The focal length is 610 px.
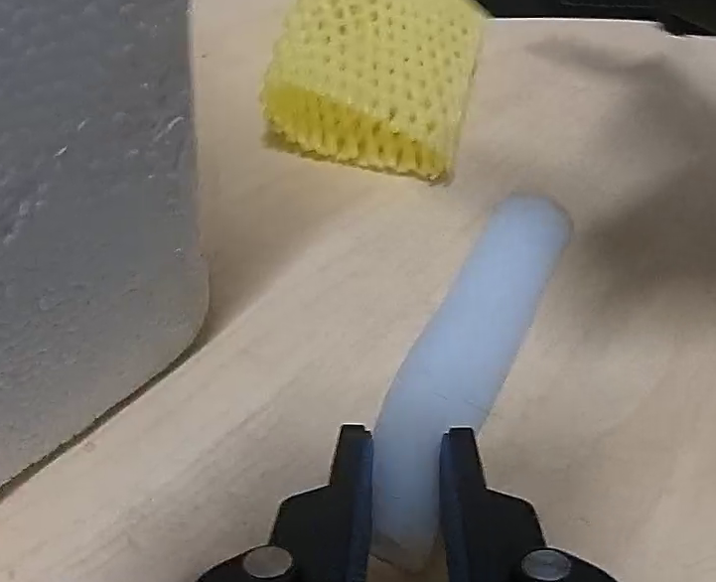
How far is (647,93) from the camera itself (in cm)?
23.7

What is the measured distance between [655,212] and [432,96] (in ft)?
0.281

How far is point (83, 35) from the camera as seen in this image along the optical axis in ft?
0.219

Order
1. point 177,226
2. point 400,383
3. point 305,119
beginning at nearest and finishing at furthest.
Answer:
point 177,226 < point 400,383 < point 305,119

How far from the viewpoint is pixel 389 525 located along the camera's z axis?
0.118 meters

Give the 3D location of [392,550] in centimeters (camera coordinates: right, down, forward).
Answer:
(0.6, 5.3, 11.7)

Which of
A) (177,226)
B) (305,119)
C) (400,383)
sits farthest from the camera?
(305,119)

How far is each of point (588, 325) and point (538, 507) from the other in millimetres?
55

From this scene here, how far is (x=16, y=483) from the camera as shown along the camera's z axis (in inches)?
4.59

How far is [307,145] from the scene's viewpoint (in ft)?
0.596

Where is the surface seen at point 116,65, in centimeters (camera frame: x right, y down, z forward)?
(-3.3, -3.0, 7.4)

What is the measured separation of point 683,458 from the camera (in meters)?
0.137

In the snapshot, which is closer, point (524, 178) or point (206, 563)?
point (206, 563)

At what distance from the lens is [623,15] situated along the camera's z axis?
10.2 centimetres

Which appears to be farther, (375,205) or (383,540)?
(375,205)

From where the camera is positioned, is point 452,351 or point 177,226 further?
point 452,351

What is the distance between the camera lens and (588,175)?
197 millimetres

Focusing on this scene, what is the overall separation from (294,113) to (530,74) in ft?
0.367

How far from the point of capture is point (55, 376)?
4.12 inches

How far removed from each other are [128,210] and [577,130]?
173mm

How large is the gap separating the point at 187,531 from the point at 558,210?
13.9cm

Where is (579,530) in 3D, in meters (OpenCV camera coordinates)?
(0.049, 0.054, 0.124)
